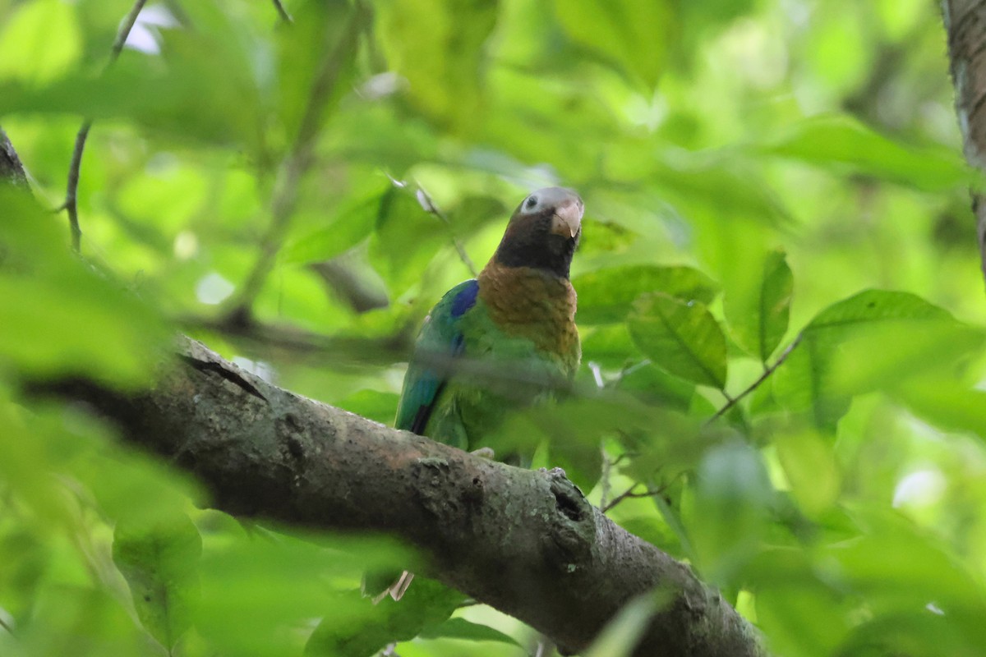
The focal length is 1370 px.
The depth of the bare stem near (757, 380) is 0.640 meters.
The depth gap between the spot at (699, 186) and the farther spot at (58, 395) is 0.080 meters.
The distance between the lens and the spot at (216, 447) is 0.540 meters.
